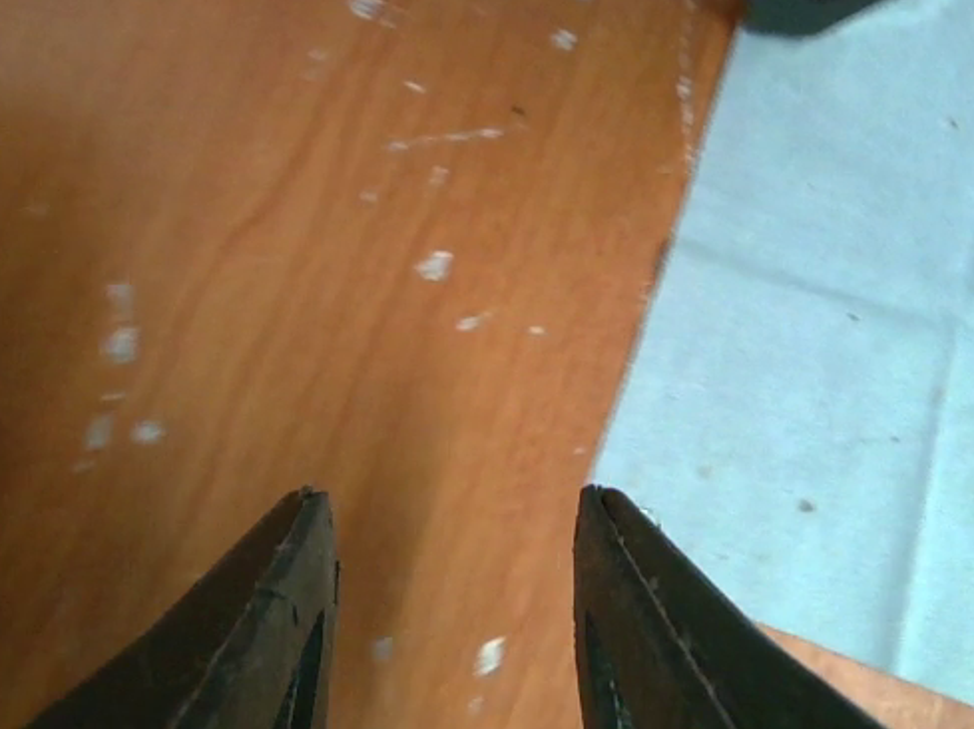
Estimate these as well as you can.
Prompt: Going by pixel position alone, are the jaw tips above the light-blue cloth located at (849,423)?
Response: no

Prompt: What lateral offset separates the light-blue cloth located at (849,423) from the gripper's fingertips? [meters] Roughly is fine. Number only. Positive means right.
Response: 0.07

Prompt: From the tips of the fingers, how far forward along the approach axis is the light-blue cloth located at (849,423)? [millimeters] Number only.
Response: 42

